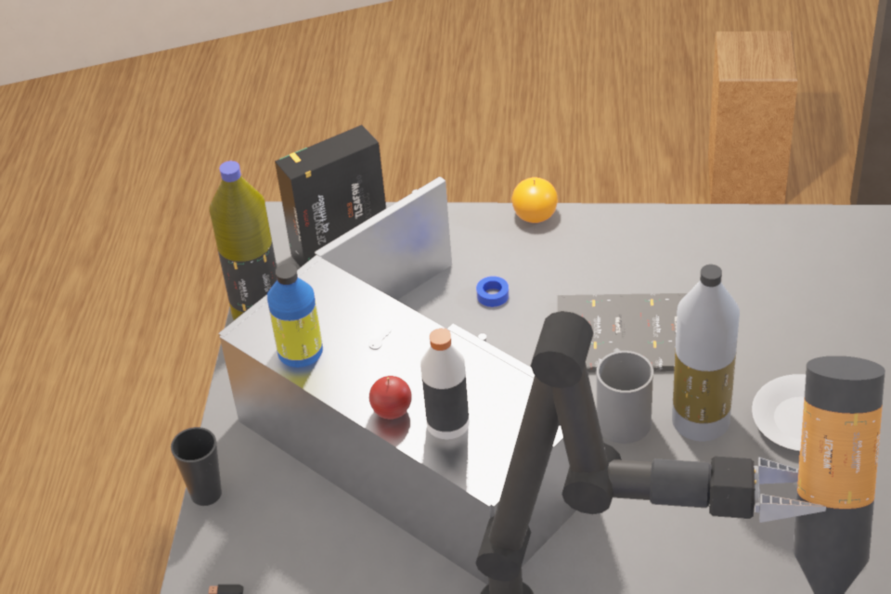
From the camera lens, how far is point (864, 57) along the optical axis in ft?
14.74

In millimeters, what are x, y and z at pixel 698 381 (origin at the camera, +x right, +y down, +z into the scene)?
(367, 123, 2392)

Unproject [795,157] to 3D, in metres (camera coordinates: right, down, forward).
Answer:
(0.894, -0.357, 4.211)

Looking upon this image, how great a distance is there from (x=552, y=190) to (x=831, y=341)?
0.54 meters

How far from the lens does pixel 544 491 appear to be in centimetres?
228.4

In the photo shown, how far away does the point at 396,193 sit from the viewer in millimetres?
4206

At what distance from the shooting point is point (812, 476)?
1893 millimetres

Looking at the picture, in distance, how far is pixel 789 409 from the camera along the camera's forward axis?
251.0 centimetres

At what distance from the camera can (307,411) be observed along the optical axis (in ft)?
7.82

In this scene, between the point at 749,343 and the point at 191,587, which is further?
the point at 749,343

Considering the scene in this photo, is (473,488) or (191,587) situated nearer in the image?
(473,488)

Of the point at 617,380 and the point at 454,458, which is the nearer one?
the point at 454,458

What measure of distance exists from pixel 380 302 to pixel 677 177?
6.155 feet

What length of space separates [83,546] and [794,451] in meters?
1.65

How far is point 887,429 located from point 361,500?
2.609ft

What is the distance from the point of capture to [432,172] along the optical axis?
4258 mm

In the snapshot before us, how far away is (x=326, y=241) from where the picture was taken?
2.77 meters
